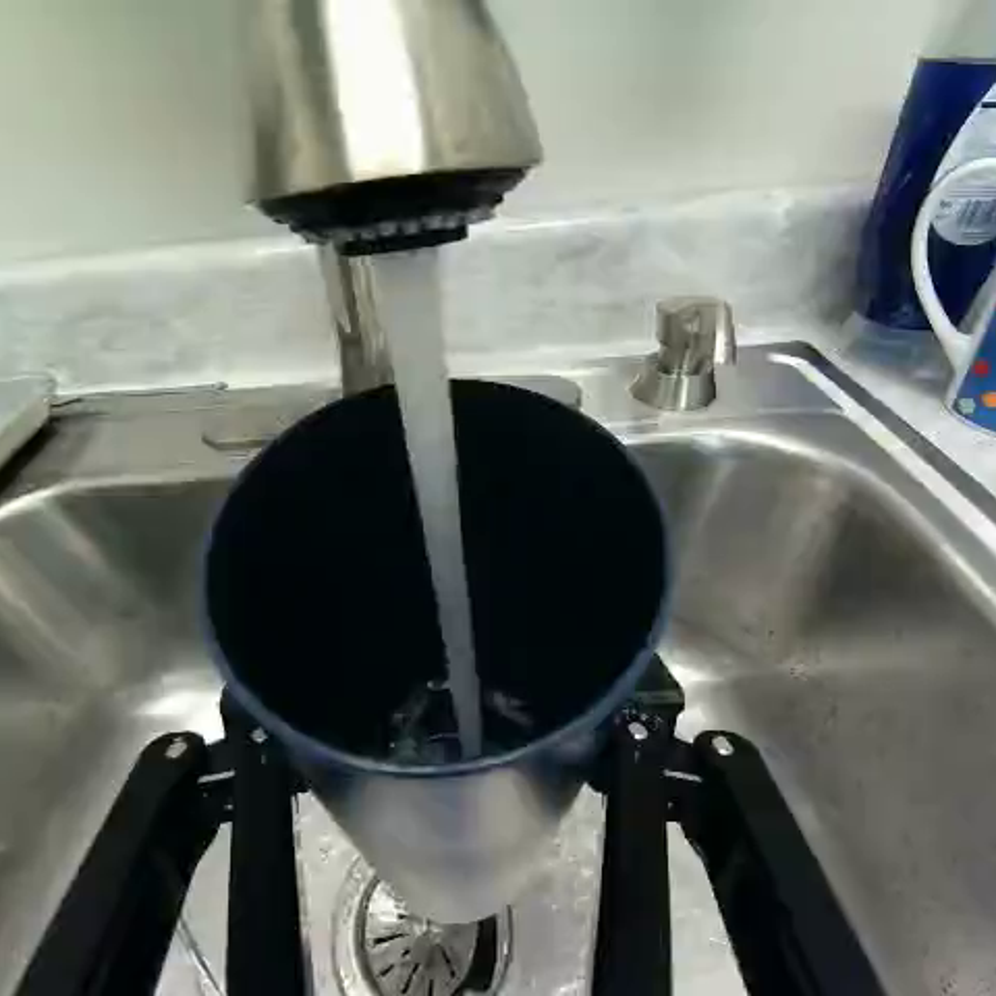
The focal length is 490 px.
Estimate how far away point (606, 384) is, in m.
0.336
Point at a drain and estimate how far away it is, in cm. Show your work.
Pixel: (393, 953)
Endpoints: (335, 928), (509, 928)
Apparent size = 509 − 335 = 174 px
Real size ≈ 10.9 cm
Distance = focal length × real size ÷ apparent size = 490 × 10.9 ÷ 174 = 30.7 cm
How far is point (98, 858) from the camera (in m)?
0.094
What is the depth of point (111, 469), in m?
0.319
